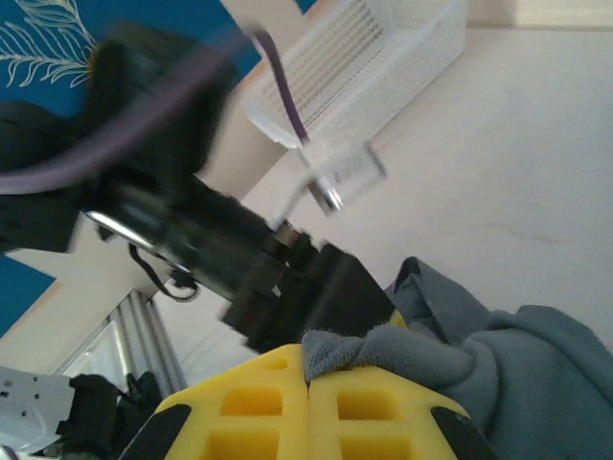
the depth at the spot at pixel (176, 114)?
1: 92 mm 2: 173 mm 3: 328 mm
Answer:
2
please estimate depth for the spot at pixel (612, 191)
1: 860 mm 2: 553 mm 3: 355 mm
Answer:
3
Distance of the spot at pixel (246, 136) from the lens?
1: 1209 mm 2: 715 mm
Answer:
2
